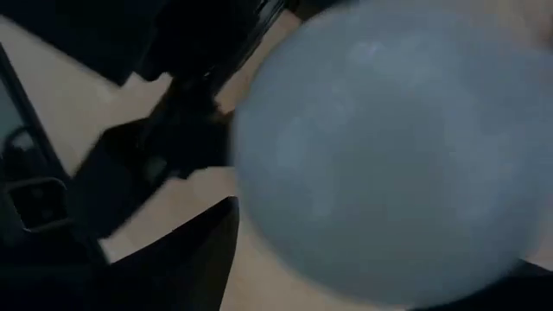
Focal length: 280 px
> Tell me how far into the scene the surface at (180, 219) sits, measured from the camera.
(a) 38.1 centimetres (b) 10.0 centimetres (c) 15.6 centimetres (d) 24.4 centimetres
(d)
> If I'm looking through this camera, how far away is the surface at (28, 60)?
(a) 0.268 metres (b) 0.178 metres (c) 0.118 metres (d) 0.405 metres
(a)
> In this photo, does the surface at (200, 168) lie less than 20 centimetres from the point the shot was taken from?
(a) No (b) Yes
(b)
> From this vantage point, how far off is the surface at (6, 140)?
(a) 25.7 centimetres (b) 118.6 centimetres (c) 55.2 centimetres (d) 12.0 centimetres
(a)
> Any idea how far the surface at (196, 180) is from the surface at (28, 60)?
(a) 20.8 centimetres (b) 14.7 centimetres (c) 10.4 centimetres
(a)
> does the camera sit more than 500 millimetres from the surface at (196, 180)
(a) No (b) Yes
(a)
